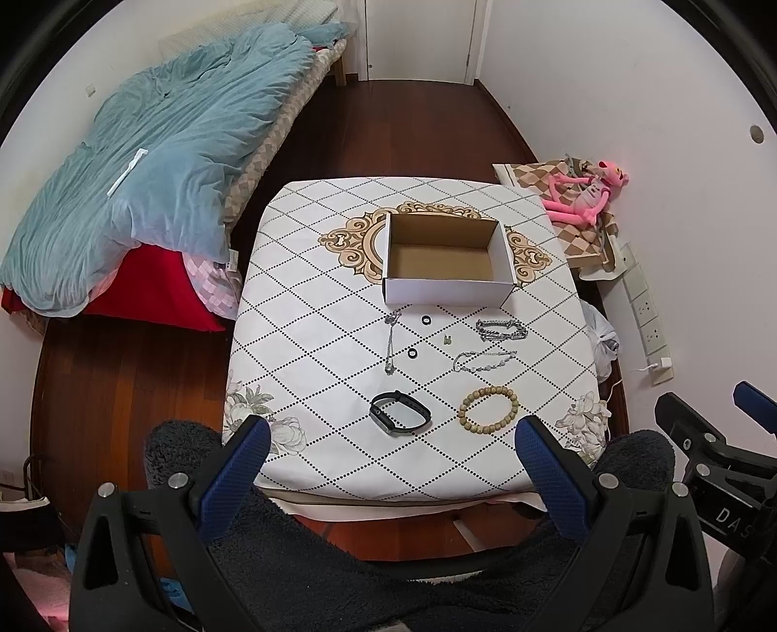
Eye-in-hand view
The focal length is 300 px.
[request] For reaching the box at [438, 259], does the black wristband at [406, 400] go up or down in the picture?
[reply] Up
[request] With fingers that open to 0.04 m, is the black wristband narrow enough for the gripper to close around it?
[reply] No
